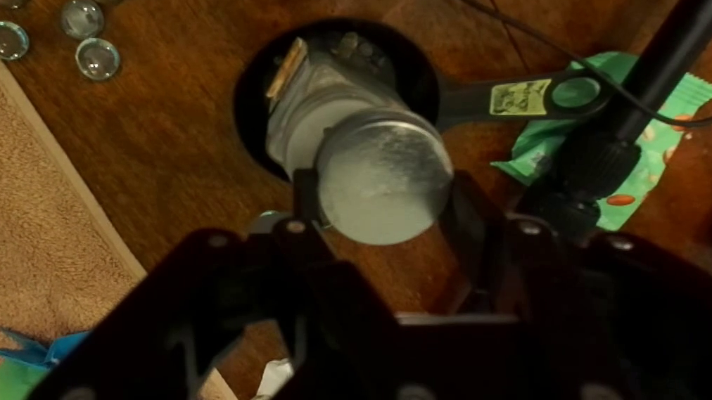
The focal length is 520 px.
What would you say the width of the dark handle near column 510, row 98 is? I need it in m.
Looks like 0.020 meters.
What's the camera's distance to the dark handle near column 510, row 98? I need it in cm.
It's about 23.2 centimeters away.
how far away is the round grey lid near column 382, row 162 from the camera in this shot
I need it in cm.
About 15.9 centimeters from the camera.
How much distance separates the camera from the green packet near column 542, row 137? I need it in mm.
The depth is 269 millimeters.
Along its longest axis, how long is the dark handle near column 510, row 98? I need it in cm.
That's around 8.1 centimeters.
